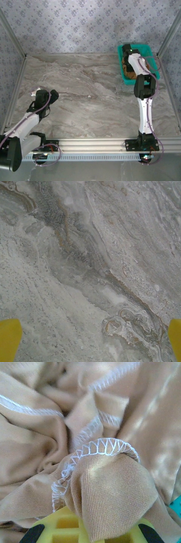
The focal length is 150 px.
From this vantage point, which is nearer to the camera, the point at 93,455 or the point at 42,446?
the point at 93,455

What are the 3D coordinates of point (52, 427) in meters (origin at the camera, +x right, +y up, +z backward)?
(-0.028, 0.019, -0.109)

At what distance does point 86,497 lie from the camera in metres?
0.066

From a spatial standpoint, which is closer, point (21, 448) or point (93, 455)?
point (93, 455)

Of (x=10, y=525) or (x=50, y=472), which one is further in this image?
(x=10, y=525)

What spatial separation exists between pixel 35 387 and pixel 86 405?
0.042 m

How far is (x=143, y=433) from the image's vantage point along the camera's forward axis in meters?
0.105

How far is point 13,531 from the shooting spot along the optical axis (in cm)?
14.7

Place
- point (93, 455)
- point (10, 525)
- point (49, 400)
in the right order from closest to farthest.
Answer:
point (93, 455), point (49, 400), point (10, 525)

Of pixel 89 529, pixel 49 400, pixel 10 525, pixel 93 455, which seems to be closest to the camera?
pixel 89 529

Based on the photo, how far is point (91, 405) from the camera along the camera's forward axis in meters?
0.097

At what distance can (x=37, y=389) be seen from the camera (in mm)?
108

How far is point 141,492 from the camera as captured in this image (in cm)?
6.9

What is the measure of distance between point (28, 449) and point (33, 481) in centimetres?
2.5

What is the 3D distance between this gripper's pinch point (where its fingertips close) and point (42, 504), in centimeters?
4.1

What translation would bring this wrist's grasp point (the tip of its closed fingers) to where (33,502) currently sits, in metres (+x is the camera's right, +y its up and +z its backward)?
(-0.045, -0.003, -0.019)

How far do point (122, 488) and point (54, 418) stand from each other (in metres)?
0.068

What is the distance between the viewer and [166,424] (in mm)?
106

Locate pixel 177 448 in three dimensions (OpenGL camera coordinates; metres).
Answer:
(0.062, 0.003, -0.104)

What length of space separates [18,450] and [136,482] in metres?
0.090

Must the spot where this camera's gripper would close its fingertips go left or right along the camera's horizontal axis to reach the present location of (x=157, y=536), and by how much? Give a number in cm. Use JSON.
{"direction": "right", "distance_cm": 2.5}

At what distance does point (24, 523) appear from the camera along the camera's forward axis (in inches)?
4.91

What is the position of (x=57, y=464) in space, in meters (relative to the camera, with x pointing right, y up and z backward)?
(-0.024, -0.009, -0.108)

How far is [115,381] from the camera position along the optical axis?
0.098 meters

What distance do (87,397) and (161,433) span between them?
0.191ft

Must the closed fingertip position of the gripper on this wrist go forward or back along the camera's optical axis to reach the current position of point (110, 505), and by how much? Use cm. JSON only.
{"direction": "back", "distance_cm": 2.8}

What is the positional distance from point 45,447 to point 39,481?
0.086 feet
